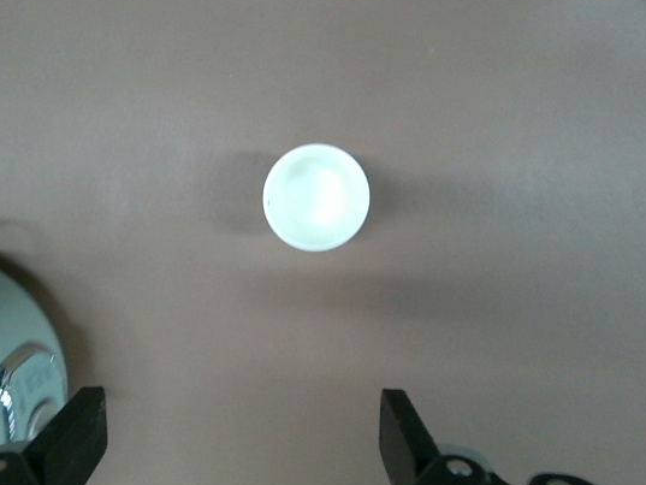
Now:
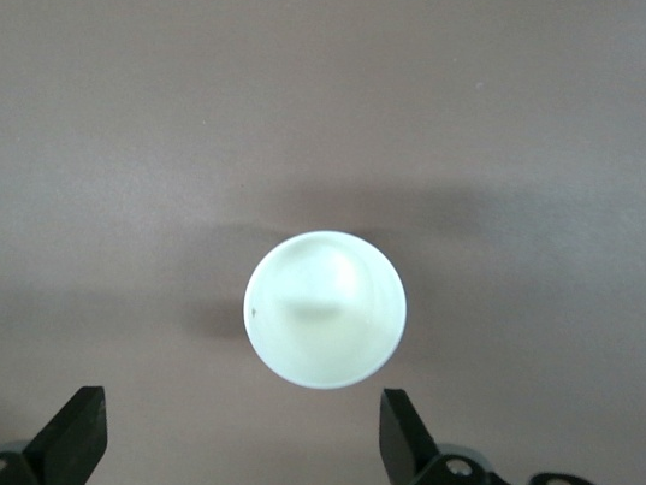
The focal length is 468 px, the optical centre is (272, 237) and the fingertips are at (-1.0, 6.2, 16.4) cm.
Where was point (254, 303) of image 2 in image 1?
[269, 197]
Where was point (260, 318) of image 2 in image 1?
[274, 206]
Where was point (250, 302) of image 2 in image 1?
[266, 196]
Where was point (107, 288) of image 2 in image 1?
[158, 198]
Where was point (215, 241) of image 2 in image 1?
[239, 164]
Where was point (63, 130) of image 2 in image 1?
[125, 79]
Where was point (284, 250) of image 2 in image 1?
[291, 160]
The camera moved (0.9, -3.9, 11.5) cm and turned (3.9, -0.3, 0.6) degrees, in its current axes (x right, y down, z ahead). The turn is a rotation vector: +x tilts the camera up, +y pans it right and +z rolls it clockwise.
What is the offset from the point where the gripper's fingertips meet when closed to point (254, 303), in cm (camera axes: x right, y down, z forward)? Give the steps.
Same point in image 1: (269, 197)
Lens distortion: small
With the camera's turn undone = (269, 197) rotated by (-3.9, 0.3, -0.6) degrees = (271, 229)
Disparity in y = 229 - 303 = -74 px
Pixels from centre = 229 - 237 = -8 px
Depth = (focal length * move down - pixels from centre * move ahead) / disparity = (468 * (-3.9) - (-8) * 11.5) / (-74) = (-1825.2 - (-92)) / (-74) = -1733.2 / (-74) = 23.4 cm
Right of the camera = (x - centre x) * depth / focal length = (254 - 272) * 23.4 / 468 = -0.9 cm
Down from the camera = (y - centre y) * depth / focal length = (303 - 237) * 23.4 / 468 = 3.3 cm
From the fingertips = (right, down, depth) - fingertips = (-0.9, 3.3, 23.4) - (-1.0, 6.2, 16.4) = (0.1, -2.9, 7.0) cm
Between the fingers? no
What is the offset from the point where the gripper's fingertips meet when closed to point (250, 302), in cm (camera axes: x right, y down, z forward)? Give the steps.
Same point in image 1: (266, 196)
Lens distortion: small
With the camera's turn undone = (266, 196) rotated by (-3.9, 0.3, -0.6) degrees = (268, 228)
Disparity in y = 228 - 302 = -74 px
Pixels from centre = 228 - 237 = -9 px
Depth = (focal length * move down - pixels from centre * move ahead) / disparity = (468 * (-3.9) - (-9) * 11.5) / (-74) = (-1825.2 - (-103.5)) / (-74) = -1721.7 / (-74) = 23.3 cm
Right of the camera = (x - centre x) * depth / focal length = (250 - 272) * 23.3 / 468 = -1.1 cm
Down from the camera = (y - centre y) * depth / focal length = (302 - 237) * 23.3 / 468 = 3.2 cm
From the fingertips = (right, down, depth) - fingertips = (-1.1, 3.2, 23.3) - (-1.0, 6.2, 16.4) = (-0.1, -3.0, 6.9) cm
Between the fingers? no
